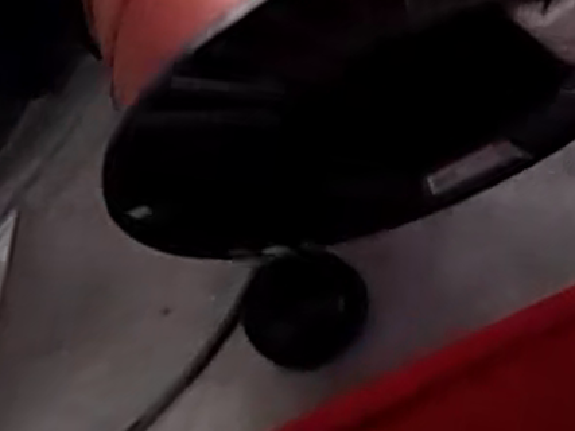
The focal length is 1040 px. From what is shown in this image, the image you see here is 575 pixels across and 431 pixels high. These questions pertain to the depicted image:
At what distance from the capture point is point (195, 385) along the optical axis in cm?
61.5

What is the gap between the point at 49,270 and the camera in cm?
66.4

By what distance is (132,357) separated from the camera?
630 mm

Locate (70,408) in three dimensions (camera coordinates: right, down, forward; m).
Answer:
(-0.116, 0.105, 0.622)

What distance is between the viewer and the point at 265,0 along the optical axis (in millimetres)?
313

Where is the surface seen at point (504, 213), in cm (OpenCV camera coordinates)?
(13.4, -0.1, 64.0)

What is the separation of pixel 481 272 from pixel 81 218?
247mm

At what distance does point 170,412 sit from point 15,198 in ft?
0.566

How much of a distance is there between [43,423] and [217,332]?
103mm

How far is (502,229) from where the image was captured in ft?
2.086

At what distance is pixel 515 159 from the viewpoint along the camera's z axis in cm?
52.1

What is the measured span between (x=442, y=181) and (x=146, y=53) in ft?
0.608

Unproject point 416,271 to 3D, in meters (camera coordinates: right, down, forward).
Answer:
(0.078, 0.033, 0.626)

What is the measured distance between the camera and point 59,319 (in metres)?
0.650

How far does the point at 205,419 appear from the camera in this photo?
604mm

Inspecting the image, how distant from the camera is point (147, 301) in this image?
644 mm
